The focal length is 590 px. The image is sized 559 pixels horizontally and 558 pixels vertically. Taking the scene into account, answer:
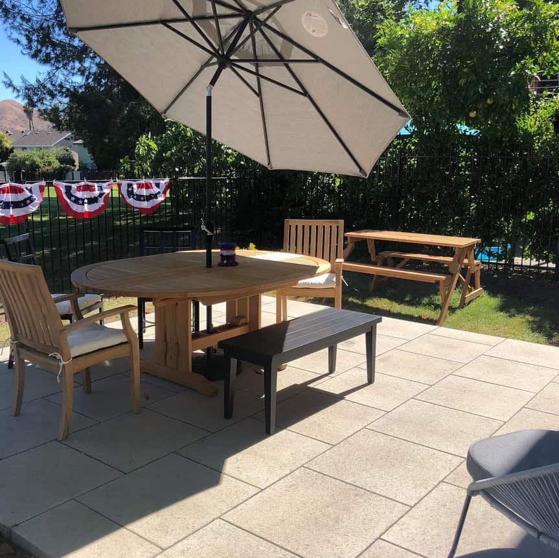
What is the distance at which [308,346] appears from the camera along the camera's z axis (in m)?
3.46

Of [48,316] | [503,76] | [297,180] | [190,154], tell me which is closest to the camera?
[48,316]

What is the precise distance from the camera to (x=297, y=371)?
4.39m

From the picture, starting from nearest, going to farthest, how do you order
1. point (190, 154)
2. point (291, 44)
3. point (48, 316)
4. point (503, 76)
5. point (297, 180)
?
1. point (48, 316)
2. point (291, 44)
3. point (503, 76)
4. point (297, 180)
5. point (190, 154)

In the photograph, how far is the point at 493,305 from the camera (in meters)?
6.63

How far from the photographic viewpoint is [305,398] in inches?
153

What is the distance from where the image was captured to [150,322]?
5.63 m

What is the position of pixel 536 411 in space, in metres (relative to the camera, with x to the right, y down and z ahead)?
(1.61, 0.83, 3.69)

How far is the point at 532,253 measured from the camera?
25.5ft

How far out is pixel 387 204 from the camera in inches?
344

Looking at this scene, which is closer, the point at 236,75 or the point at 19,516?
the point at 19,516

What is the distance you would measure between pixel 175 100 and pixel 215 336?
2.10m

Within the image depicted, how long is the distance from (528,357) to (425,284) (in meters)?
2.94

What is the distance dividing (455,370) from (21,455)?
305 centimetres

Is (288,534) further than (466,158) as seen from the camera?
No

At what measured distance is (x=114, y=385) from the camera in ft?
13.2

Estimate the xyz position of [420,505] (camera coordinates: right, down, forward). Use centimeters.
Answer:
(63, 102, 265)

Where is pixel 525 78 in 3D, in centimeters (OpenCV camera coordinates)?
(300, -244, 719)

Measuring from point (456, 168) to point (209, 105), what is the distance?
5181mm

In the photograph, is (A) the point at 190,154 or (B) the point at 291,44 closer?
(B) the point at 291,44

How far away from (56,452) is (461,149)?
6808 mm

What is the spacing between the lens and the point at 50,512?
2529 mm

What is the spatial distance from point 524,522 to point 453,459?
1.14 m
